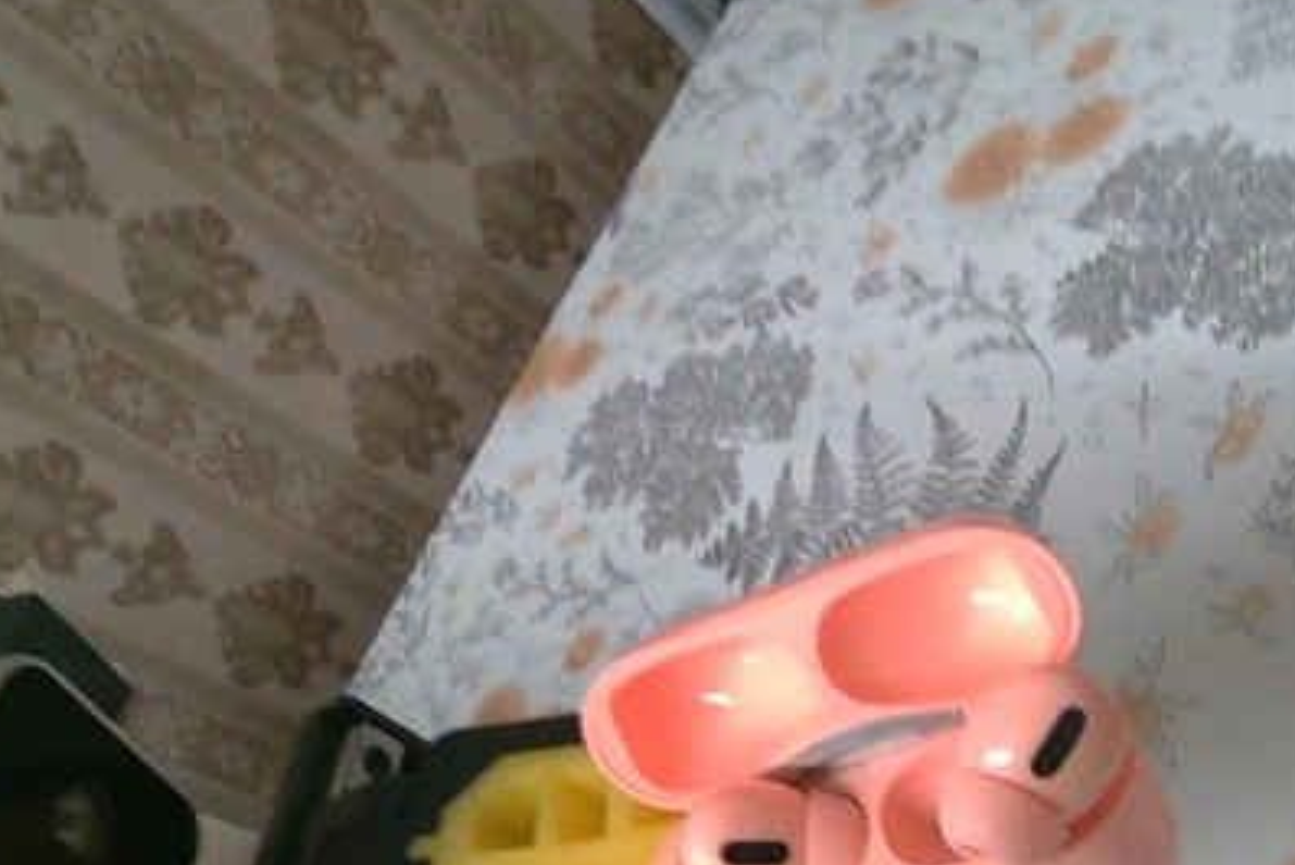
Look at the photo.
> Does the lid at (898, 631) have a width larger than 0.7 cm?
Yes
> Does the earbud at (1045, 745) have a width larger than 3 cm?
No
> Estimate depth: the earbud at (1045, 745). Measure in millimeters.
123 mm
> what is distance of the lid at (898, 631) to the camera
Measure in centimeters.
14.3 cm
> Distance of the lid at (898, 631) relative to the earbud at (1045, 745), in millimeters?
26 mm
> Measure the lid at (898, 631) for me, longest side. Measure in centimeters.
5.9 cm
